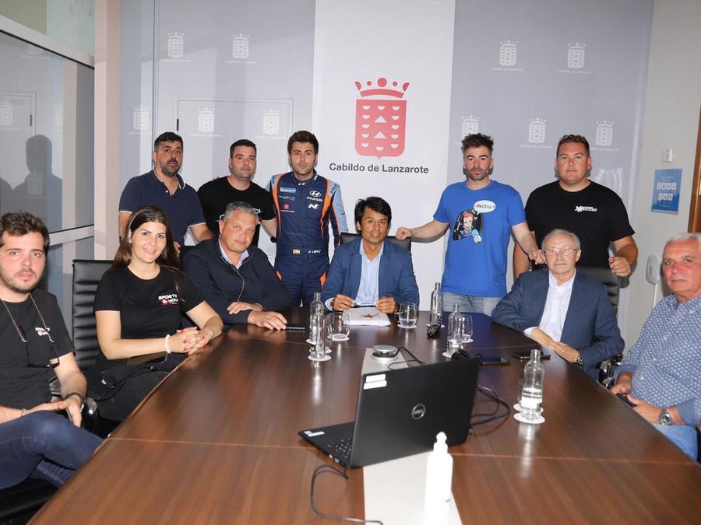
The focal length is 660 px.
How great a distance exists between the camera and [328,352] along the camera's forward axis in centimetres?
279

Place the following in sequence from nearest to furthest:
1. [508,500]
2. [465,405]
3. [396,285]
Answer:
[508,500], [465,405], [396,285]

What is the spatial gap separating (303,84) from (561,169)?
2.38m

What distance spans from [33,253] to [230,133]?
3378 millimetres

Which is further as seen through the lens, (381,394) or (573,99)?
(573,99)

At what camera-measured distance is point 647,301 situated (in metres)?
5.38

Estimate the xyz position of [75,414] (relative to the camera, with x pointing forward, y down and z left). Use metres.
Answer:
(2.42, 0.57, 1.04)

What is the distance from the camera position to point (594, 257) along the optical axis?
177 inches

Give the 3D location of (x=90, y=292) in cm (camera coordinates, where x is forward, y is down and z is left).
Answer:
(337, 15, 136)

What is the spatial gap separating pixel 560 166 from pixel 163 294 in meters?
2.81

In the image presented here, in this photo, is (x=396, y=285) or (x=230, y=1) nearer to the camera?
(x=396, y=285)

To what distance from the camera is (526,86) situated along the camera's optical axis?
18.8ft

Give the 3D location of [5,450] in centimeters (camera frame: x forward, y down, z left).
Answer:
(212, 62, 114)

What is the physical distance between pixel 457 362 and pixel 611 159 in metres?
4.57

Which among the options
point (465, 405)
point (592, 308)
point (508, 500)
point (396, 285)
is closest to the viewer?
point (508, 500)

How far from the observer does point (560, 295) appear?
11.5ft

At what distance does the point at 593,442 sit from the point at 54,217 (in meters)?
4.27

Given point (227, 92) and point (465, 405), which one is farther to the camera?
point (227, 92)

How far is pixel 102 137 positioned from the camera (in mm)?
5435

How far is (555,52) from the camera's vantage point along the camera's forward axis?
5691 millimetres

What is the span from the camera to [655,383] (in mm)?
2841

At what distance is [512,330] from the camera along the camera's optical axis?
11.2 ft

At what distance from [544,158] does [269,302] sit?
3.19 meters
